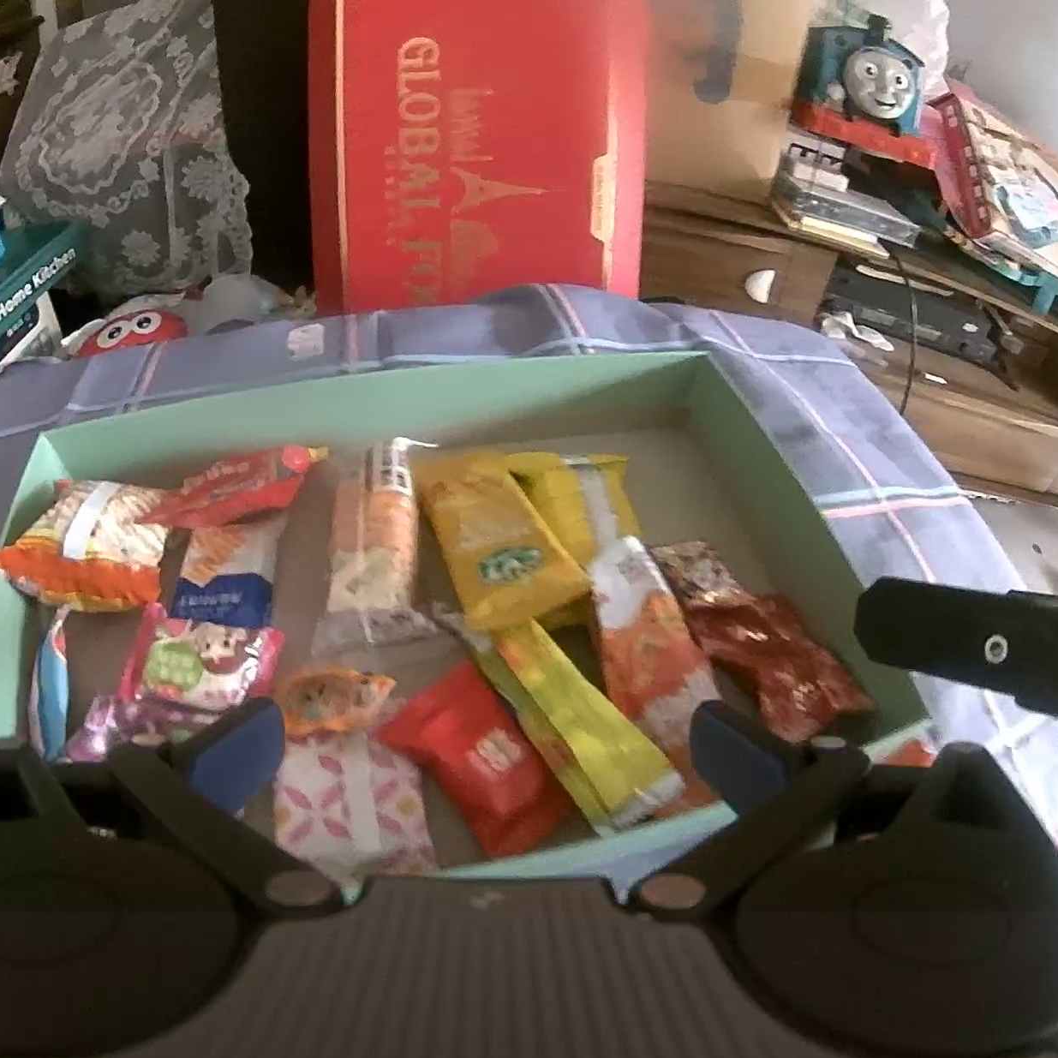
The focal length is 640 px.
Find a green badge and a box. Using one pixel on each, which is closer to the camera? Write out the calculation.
Green badge: pixel (508, 566), depth ≈ 25.8 cm
Box: pixel (475, 148), depth ≈ 53.0 cm
Comparison: 25.8 < 53.0
Answer: green badge
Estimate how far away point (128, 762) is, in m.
0.081
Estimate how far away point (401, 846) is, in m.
0.209
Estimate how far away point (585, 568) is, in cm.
27.1
